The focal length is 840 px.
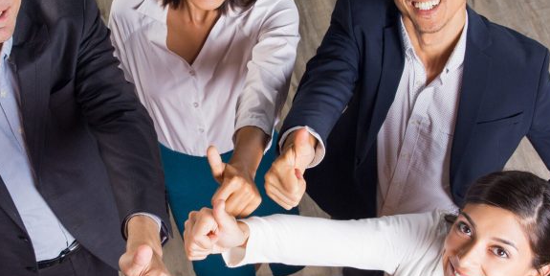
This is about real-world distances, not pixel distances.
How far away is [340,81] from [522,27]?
2128 mm

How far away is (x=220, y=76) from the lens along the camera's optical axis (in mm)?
2153

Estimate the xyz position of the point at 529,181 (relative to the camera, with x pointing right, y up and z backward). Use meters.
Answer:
(0.56, -0.10, -1.85)

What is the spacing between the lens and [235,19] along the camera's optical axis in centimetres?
214

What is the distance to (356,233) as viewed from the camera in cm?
192

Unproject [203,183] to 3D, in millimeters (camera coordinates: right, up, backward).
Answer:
(-212, -134, -2464)

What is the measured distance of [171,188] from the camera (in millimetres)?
2501

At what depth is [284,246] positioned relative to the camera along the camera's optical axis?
6.01 feet

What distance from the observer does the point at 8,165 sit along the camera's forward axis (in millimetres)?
1907

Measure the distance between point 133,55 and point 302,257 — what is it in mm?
715

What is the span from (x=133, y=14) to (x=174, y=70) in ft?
0.59

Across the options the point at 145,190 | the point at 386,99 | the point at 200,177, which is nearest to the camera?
the point at 145,190

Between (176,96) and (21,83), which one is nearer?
(21,83)

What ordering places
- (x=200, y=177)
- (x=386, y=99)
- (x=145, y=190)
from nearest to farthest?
(x=145, y=190) < (x=386, y=99) < (x=200, y=177)

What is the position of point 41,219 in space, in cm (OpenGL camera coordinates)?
(-59, -21, -208)

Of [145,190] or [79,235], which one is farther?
[79,235]

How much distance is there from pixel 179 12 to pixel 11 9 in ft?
1.94

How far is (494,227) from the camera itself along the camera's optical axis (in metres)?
1.82

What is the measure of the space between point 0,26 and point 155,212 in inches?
19.1

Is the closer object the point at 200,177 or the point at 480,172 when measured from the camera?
the point at 480,172

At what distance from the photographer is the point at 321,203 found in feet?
8.10

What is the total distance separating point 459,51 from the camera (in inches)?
75.8

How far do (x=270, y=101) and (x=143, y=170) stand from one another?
1.20 ft
